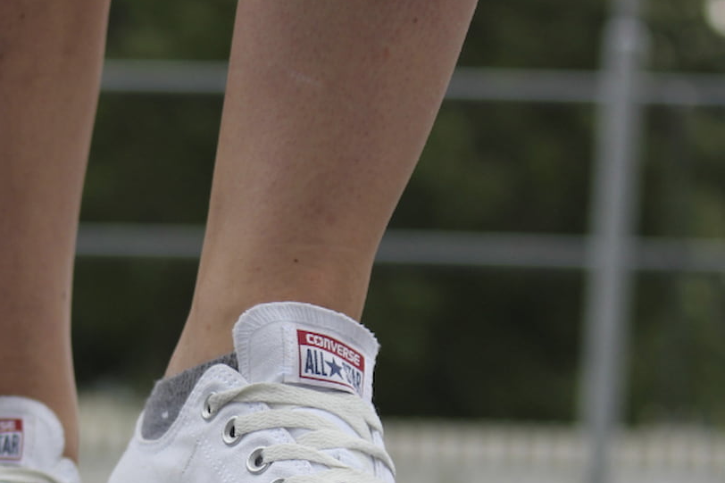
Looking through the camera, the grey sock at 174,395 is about 118 cm away.
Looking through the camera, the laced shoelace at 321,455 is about 111 cm away.
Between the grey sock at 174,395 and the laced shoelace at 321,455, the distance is 9 cm.
